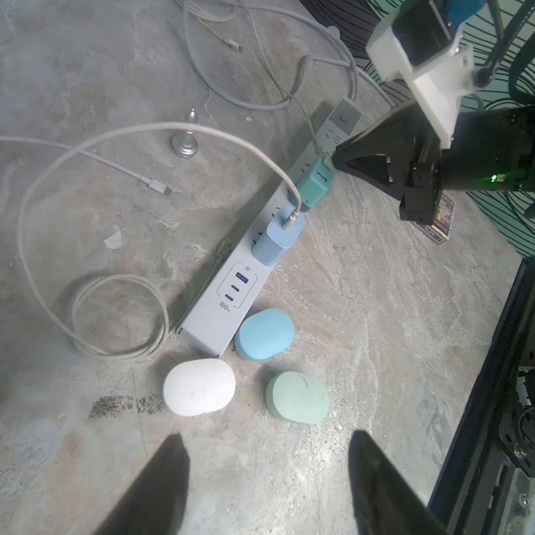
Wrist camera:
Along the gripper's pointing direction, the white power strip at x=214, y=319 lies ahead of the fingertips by 0.157 m.
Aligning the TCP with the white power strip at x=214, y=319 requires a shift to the left.
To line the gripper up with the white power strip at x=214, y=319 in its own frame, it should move 0.046 m left and 0.067 m down.
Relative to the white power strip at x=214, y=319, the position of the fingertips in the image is lower.
